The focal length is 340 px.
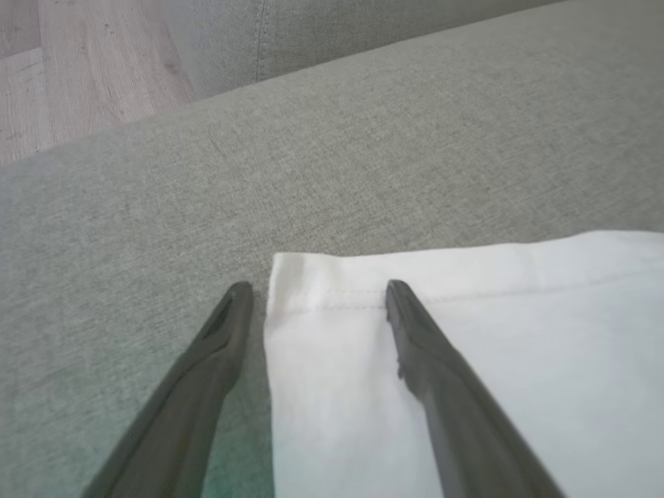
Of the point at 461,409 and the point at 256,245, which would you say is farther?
the point at 256,245

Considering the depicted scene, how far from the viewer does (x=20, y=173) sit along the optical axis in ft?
0.402

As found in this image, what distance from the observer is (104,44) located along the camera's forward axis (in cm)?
69.0

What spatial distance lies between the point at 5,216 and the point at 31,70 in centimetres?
81.1

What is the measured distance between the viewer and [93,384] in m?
0.086

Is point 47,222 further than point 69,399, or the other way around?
point 47,222

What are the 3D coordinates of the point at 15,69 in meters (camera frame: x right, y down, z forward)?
(-0.650, -0.371, 0.648)

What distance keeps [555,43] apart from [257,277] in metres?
0.188

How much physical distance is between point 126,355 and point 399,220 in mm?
91

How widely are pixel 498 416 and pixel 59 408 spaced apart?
0.349 feet

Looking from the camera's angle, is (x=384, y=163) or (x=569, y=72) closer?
(x=384, y=163)

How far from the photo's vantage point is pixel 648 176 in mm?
125

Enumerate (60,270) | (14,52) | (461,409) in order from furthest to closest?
(14,52), (60,270), (461,409)

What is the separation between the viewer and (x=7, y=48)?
26.55 inches

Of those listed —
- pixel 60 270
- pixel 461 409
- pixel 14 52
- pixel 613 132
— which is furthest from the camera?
pixel 14 52

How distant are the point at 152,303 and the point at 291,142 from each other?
0.075m

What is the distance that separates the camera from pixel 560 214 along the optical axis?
11.4 centimetres

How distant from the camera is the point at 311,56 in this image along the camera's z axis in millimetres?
281

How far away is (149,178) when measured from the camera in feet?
0.389

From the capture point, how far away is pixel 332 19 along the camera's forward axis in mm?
270

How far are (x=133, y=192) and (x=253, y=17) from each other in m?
0.212

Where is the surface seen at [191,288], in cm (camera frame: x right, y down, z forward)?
(-4.1, 1.1, 9.7)

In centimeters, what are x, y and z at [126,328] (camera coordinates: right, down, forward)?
(-5.9, 2.3, 9.3)
